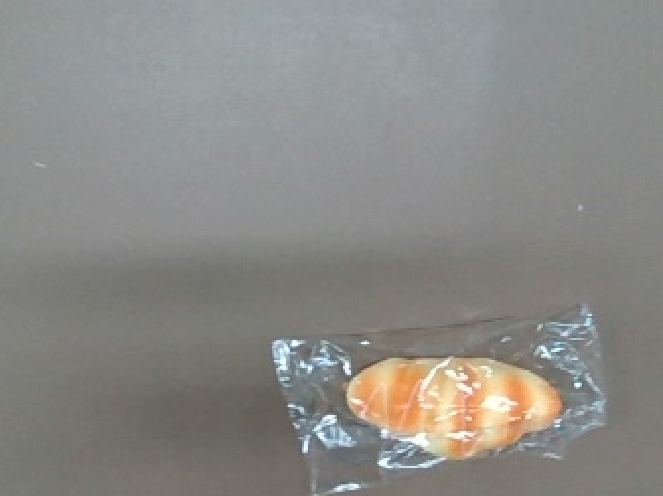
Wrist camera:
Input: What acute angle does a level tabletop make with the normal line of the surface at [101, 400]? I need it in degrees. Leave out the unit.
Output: 90
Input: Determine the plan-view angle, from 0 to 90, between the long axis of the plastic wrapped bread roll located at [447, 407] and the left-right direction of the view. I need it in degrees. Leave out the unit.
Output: 1
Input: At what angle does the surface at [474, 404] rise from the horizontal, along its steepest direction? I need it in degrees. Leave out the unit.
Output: 13
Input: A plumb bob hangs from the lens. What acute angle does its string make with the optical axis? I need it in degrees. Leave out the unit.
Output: 9
